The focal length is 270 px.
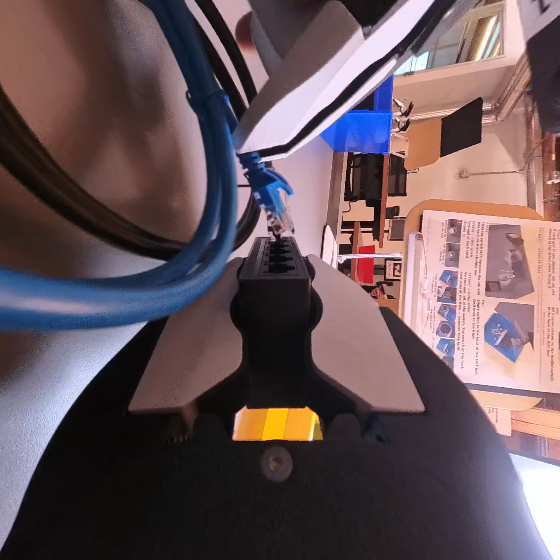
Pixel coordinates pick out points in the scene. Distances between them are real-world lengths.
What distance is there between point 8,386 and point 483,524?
0.12m

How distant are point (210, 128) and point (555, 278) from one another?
603 mm

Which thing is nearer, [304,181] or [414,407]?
[414,407]

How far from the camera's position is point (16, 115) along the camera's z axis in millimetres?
58

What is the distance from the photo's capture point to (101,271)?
0.329ft

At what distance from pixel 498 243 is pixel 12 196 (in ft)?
1.93

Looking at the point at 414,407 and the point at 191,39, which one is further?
the point at 191,39

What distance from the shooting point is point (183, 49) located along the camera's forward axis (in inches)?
3.39

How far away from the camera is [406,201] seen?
4367 millimetres

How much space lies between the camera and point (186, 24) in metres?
0.08

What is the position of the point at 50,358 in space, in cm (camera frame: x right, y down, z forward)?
(-7.5, 2.5, 8.6)

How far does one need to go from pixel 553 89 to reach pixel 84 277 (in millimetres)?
215

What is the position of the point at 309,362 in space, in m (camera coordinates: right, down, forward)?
(0.008, 0.023, 0.074)

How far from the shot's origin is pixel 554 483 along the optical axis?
441 millimetres

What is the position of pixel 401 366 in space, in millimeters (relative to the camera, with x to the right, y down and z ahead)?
(33, 23, 73)

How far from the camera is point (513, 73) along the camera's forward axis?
12.355 feet

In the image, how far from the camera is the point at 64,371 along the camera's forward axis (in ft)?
0.30

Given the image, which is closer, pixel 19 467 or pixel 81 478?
pixel 81 478

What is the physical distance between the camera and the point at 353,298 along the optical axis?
99 millimetres

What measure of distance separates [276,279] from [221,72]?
0.360ft

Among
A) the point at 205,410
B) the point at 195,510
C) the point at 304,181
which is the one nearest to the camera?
the point at 195,510

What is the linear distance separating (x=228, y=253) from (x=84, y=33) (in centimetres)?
8.9

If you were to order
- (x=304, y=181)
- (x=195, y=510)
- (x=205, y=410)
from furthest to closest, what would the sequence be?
(x=304, y=181) → (x=205, y=410) → (x=195, y=510)
